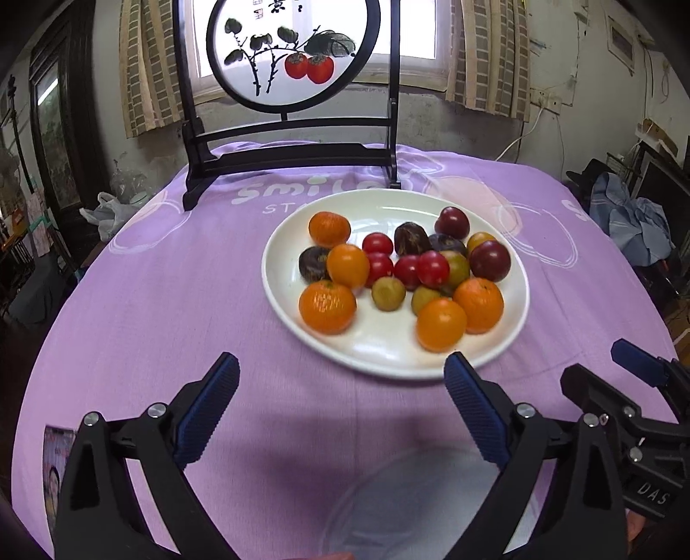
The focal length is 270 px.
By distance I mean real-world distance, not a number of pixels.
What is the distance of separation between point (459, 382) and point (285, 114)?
1.372ft

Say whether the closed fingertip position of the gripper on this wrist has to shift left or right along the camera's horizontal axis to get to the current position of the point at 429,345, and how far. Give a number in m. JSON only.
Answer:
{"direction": "right", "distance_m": 0.065}

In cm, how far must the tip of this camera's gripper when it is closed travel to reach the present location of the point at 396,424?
7.9

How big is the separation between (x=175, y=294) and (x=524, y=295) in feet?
1.13

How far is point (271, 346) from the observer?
8.12 inches

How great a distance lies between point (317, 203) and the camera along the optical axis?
30.5 centimetres

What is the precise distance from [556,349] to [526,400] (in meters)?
0.07

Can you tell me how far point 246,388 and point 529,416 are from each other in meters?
0.18

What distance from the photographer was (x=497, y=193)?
36.9 centimetres

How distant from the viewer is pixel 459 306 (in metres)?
0.18

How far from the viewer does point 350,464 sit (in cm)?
14.3

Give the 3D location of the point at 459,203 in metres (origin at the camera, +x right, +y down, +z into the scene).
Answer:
(0.175, -0.119, 0.351)

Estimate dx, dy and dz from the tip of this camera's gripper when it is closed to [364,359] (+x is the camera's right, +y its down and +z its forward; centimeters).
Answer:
(1.7, 2.0, 5.6)

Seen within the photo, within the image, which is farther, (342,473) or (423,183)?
(423,183)

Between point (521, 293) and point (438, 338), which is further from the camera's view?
point (521, 293)

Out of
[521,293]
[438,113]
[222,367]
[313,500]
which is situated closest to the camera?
[222,367]

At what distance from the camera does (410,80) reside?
73.2 cm

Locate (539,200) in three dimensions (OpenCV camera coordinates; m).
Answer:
(0.362, -0.153, 0.366)

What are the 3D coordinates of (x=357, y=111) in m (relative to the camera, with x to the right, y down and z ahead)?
(0.063, -0.652, 0.852)

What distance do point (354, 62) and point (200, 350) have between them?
375 mm

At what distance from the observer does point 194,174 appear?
385 millimetres

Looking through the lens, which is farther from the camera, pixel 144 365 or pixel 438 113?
pixel 438 113

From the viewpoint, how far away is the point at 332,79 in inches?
11.15

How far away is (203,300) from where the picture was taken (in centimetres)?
24.0

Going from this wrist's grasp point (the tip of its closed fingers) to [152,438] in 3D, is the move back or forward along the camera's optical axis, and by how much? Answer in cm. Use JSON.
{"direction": "back", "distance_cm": 7.8}

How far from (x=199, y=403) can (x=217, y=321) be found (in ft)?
0.53

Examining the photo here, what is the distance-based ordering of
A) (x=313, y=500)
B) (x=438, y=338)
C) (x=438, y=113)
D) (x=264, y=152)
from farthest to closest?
(x=438, y=113)
(x=264, y=152)
(x=438, y=338)
(x=313, y=500)
